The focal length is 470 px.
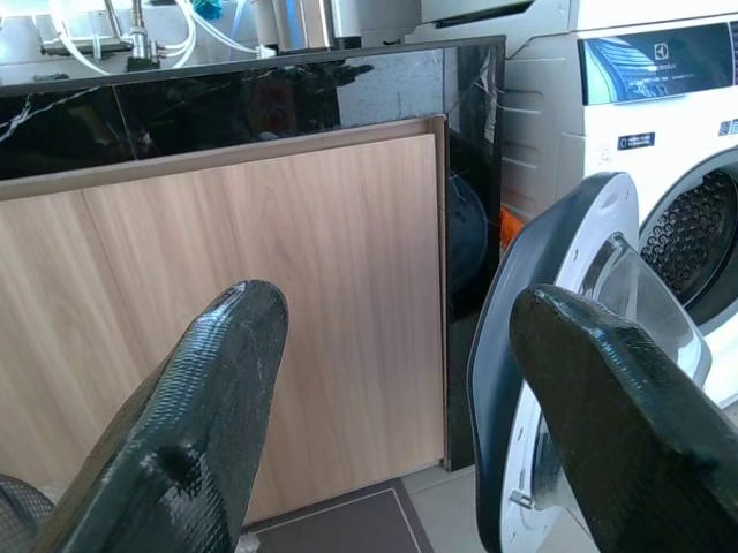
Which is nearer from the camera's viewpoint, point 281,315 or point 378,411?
point 281,315

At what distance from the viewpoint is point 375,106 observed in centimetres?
61.4

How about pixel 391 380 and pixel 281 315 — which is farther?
pixel 391 380

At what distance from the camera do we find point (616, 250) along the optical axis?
507 mm

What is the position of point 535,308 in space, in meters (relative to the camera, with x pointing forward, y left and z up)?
(0.096, -0.033, -0.007)

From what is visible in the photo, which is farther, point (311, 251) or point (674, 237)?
point (674, 237)

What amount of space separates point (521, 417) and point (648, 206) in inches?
17.83

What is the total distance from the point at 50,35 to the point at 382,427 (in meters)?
0.97

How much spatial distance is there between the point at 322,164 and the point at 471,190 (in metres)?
0.23

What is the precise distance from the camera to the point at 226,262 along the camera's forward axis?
2.082ft

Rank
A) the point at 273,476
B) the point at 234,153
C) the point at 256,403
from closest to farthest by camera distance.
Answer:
1. the point at 256,403
2. the point at 234,153
3. the point at 273,476

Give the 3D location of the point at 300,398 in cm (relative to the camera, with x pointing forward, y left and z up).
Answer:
(76.3, 12.3, -20.0)

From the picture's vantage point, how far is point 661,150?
632 mm

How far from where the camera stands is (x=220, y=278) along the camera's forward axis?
2.100 feet

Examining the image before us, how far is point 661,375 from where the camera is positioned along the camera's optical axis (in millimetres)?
65

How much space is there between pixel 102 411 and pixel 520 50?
0.79 m

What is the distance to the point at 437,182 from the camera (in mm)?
693

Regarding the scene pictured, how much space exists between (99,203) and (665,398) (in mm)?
629

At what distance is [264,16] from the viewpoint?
0.85 meters

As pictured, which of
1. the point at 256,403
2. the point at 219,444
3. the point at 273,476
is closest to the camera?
the point at 219,444

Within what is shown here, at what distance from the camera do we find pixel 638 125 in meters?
0.60

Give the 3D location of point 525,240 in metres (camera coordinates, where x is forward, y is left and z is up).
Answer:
(0.396, -0.128, 0.031)

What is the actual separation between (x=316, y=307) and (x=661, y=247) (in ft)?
2.00
